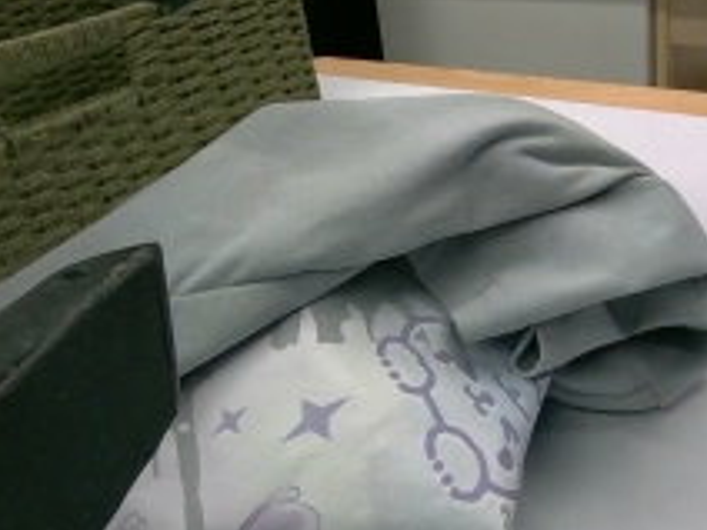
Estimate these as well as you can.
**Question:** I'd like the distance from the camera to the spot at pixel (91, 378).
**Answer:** About 7.9 centimeters.

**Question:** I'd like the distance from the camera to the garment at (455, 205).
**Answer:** About 20.6 centimeters.

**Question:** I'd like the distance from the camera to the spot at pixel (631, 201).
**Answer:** About 20.9 centimeters.

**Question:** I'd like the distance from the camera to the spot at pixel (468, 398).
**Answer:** About 19.3 centimeters.

